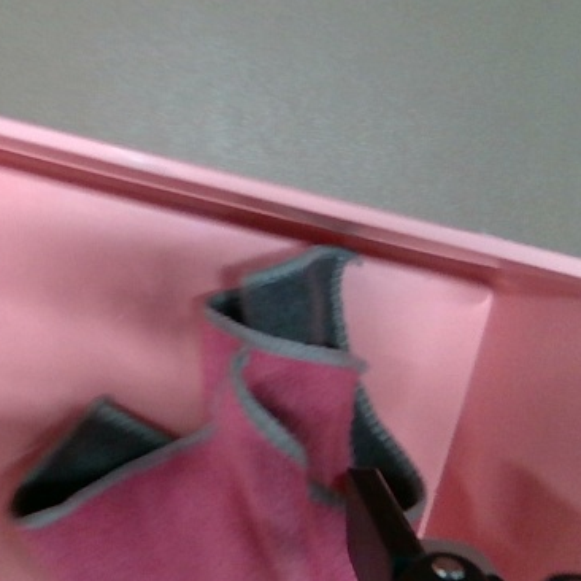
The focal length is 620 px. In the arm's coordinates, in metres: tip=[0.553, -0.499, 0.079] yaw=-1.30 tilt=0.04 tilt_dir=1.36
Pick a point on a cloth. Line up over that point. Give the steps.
Cloth: pixel (210, 530)
Going straight down, the gripper lands at: (185, 390)
Offset right in the picture: about 0.010 m
Offset up in the picture: about -0.043 m
Picture right, in the arm's axes = (cos(yaw), sin(yaw)) = (cos(-1.30), sin(-1.30)) = (0.267, -0.964)
Picture up, in the arm's axes = (-sin(yaw), cos(yaw)) = (0.964, 0.267)
Move = offset right * picture right + offset up * picture up = 0.010 * (0.267, -0.964) + (-0.043) * (0.964, 0.267) = (-0.039, -0.021) m
Target = tip + move = (0.553, -0.499) + (-0.039, -0.021) = (0.514, -0.520) m
Distance to move = sqrt((-0.039)^2 + (-0.021)^2) = 0.044 m
Lined up before the move (within 0.02 m)? 0.044 >= 0.02, so no
